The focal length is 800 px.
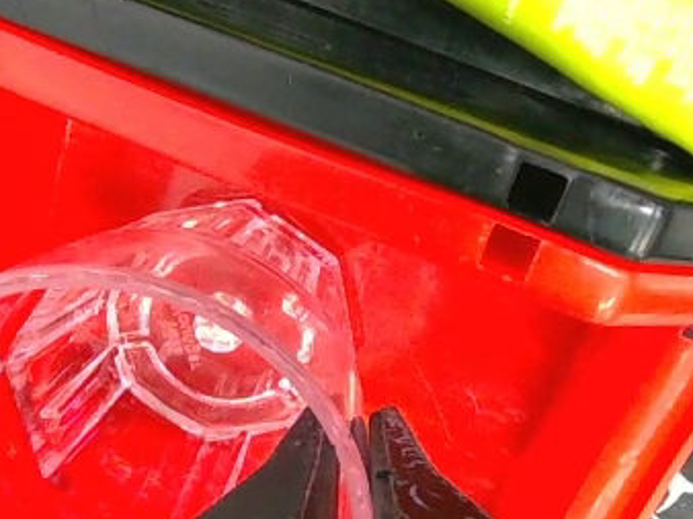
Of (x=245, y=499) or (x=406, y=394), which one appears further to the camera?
(x=406, y=394)

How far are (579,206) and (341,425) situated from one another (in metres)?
0.05

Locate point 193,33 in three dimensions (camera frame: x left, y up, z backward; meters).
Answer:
(0.021, 0.031, -0.114)

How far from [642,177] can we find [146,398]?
12.6 centimetres

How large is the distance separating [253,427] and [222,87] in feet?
0.33

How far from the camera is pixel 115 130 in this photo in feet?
0.41

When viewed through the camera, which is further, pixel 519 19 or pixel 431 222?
pixel 519 19

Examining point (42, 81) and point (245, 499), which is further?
point (42, 81)

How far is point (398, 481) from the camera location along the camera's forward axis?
0.10 m

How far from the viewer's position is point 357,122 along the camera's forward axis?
11.2 cm

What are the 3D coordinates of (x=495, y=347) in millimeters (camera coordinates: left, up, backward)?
(-37, -22, -197)

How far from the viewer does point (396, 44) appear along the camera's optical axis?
17.5 cm

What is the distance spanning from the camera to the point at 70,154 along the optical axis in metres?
0.21

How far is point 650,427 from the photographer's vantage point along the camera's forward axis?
151mm

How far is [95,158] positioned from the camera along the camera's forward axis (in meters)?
0.21

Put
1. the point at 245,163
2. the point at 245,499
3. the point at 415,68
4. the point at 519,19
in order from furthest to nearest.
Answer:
the point at 415,68
the point at 519,19
the point at 245,163
the point at 245,499

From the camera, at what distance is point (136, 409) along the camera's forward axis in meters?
0.19

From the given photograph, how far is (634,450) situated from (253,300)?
8.1cm

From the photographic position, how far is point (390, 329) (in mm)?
203

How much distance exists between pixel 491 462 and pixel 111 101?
13.5cm

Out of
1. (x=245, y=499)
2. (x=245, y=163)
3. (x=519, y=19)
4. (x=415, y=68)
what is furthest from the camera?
(x=415, y=68)

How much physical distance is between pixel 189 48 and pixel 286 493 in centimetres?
6.3

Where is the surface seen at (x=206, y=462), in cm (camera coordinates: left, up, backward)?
(3.4, -4.9, -18.8)
